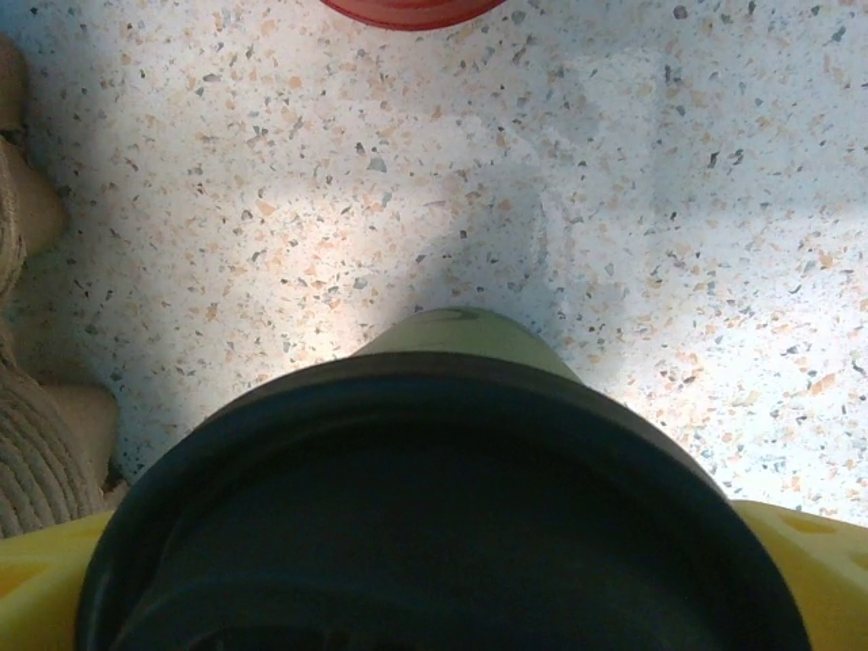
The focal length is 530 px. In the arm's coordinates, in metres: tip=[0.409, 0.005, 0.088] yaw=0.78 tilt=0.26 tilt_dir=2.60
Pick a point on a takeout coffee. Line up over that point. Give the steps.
Takeout coffee: at (434, 503)
Where the gripper would land: (458, 390)
Offset right in the image ≈ 0.001 m
Offset up in the image ≈ 0.025 m (measured parallel to the ground, though from here the point appears below the landing spot)
Image right, in the arm's axes = (cos(yaw), sin(yaw)) = (cos(0.78), sin(0.78)) = (0.711, 0.703)
Image up, in the arm's axes = (-sin(yaw), cos(yaw)) = (-0.703, 0.711)
Move = offset right * image right + offset up * image up = 0.001 * (0.711, 0.703) + 0.025 * (-0.703, 0.711) = (-0.017, 0.018) m
New position = tip + move = (0.409, 0.005) + (-0.017, 0.018) = (0.392, 0.023) m
Length of the move = sqrt((-0.017)^2 + 0.018^2) = 0.025 m
Lined up already (within 0.02 m)? 0.025 >= 0.02, so no
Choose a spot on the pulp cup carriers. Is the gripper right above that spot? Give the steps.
Pulp cup carriers: at (27, 408)
Where the gripper would land: (458, 390)
Offset right in the image ≈ -0.104 m
Offset up in the image ≈ 0.010 m (measured parallel to the ground, though from here the point appears below the landing spot)
Image right, in the arm's axes = (cos(yaw), sin(yaw)) = (cos(0.78), sin(0.78)) = (0.711, 0.703)
Image up, in the arm's axes = (-sin(yaw), cos(yaw)) = (-0.703, 0.711)
Move = offset right * image right + offset up * image up = -0.104 * (0.711, 0.703) + 0.010 * (-0.703, 0.711) = (-0.081, -0.066) m
New position = tip + move = (0.409, 0.005) + (-0.081, -0.066) = (0.328, -0.061) m
Length of the move = sqrt((-0.081)^2 + (-0.066)^2) = 0.104 m
Lined up (within 0.02 m)? 0.104 >= 0.02, so no
